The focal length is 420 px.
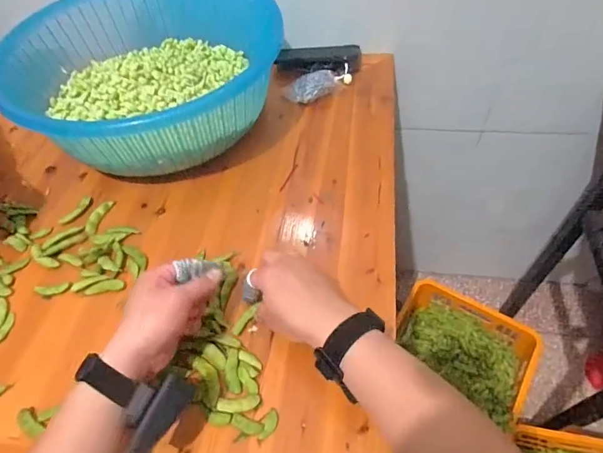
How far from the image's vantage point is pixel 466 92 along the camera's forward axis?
115.3 centimetres

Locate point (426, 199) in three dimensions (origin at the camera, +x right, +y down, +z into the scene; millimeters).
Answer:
(365, -80, 1229)

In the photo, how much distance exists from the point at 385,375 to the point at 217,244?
0.991 ft

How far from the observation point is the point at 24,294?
534 mm

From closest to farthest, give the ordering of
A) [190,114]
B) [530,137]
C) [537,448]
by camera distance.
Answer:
1. [190,114]
2. [537,448]
3. [530,137]

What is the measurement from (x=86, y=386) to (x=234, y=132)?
0.39 m

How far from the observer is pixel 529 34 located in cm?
102.3

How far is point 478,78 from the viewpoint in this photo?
3.701 feet

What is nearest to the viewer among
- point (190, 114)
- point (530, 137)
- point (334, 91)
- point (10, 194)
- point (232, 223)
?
point (190, 114)

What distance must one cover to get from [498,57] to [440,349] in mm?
757

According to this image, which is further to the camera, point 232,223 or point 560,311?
point 560,311

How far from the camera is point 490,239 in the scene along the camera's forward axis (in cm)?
115.8

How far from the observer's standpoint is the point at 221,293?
1.665 ft

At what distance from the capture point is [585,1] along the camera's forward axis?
3.102 ft

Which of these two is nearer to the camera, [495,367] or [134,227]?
[134,227]

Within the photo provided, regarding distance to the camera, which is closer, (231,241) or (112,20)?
(231,241)

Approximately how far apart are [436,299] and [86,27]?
1.03 meters

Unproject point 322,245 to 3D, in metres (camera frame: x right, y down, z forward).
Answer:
(0.027, 0.025, 0.551)

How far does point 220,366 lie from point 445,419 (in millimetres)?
240

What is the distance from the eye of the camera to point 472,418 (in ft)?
1.01

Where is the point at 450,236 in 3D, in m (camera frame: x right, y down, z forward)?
(0.429, 0.028, 1.208)

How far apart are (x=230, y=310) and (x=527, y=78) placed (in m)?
0.97

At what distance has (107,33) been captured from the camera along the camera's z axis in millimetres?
766
